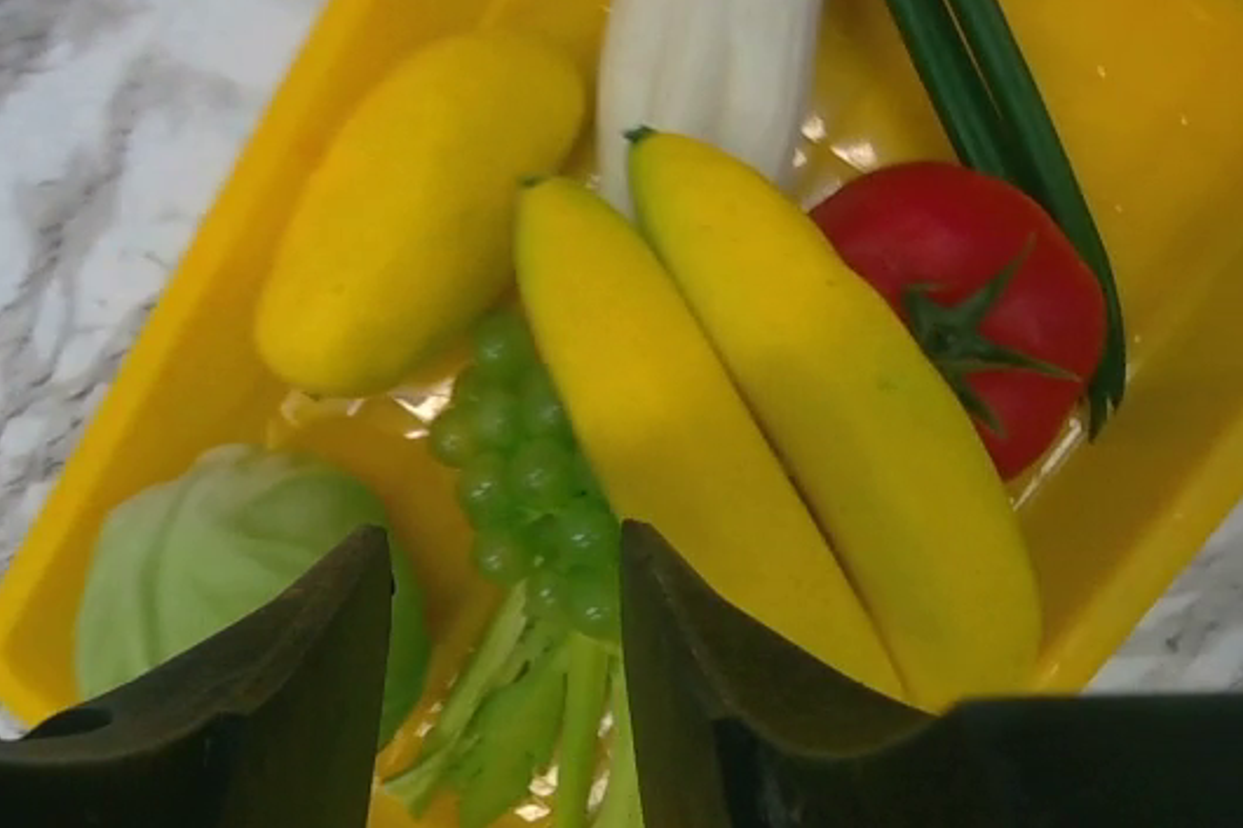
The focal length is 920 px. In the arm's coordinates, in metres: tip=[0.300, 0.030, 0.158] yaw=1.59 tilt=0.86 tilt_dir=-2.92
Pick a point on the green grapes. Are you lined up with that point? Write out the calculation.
Green grapes: at (533, 453)
Where the gripper would land if it went straight down: (592, 491)
Gap right in the image ≈ -0.016 m
Gap up in the image ≈ 0.009 m
Image right, in the arm's axes = (cos(yaw), sin(yaw)) = (cos(1.59), sin(1.59)) = (-0.019, 1.000)
Image up, in the arm's axes = (-sin(yaw), cos(yaw)) = (-1.000, -0.019)
Move = gap right × image right + gap up × image up = -0.016 × (-0.019, 1.000) + 0.009 × (-1.000, -0.019) = (-0.009, -0.016) m
Goal = tip + move = (0.300, 0.030) + (-0.009, -0.016) = (0.291, 0.014) m
Length of the move = √((-0.009)² + (-0.016)²) = 0.018 m
Lined up (within 0.02 m)? 0.018 < 0.02, so yes
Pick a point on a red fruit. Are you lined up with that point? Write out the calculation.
Red fruit: at (969, 292)
Where the gripper would land if it went straight down: (592, 491)
Gap right in the image ≈ 0.087 m
Gap up in the image ≈ 0.046 m
Image right, in the arm's axes = (cos(yaw), sin(yaw)) = (cos(1.59), sin(1.59)) = (-0.019, 1.000)
Image up, in the arm's axes = (-sin(yaw), cos(yaw)) = (-1.000, -0.019)
Move = gap right × image right + gap up × image up = 0.087 × (-0.019, 1.000) + 0.046 × (-1.000, -0.019) = (-0.048, 0.086) m
Goal = tip + move = (0.300, 0.030) + (-0.048, 0.086) = (0.252, 0.116) m
Length of the move = √((-0.048)² + 0.086²) = 0.098 m
Lined up (within 0.02 m)? 0.098 ≥ 0.02, so no
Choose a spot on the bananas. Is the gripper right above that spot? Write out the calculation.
Bananas: at (770, 421)
Where the gripper would land if it went straight down: (592, 491)
Gap right in the image ≈ 0.043 m
Gap up in the image ≈ 0.018 m
Image right, in the arm's axes = (cos(yaw), sin(yaw)) = (cos(1.59), sin(1.59)) = (-0.019, 1.000)
Image up, in the arm's axes = (-sin(yaw), cos(yaw)) = (-1.000, -0.019)
Move = gap right × image right + gap up × image up = 0.043 × (-0.019, 1.000) + 0.018 × (-1.000, -0.019) = (-0.019, 0.043) m
Goal = tip + move = (0.300, 0.030) + (-0.019, 0.043) = (0.281, 0.073) m
Length of the move = √((-0.019)² + 0.043²) = 0.047 m
Lined up (within 0.02 m)? 0.047 ≥ 0.02, so no
